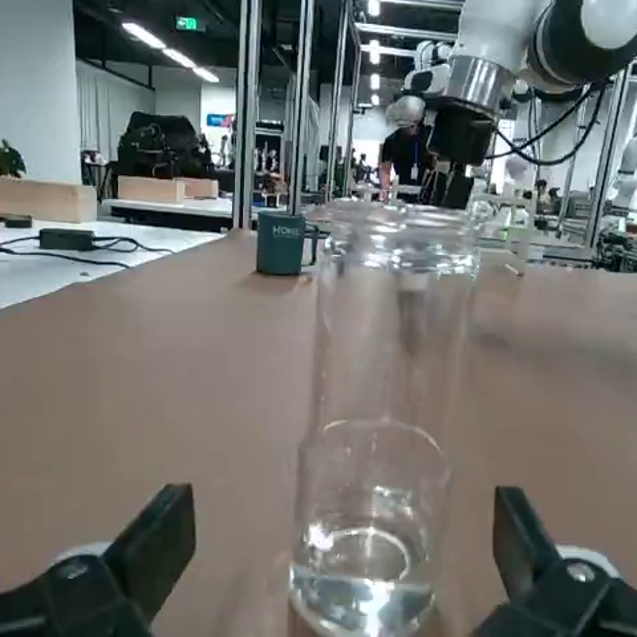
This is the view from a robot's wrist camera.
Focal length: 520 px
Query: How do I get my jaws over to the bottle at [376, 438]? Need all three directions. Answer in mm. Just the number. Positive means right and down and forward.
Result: (8, -12, 14)
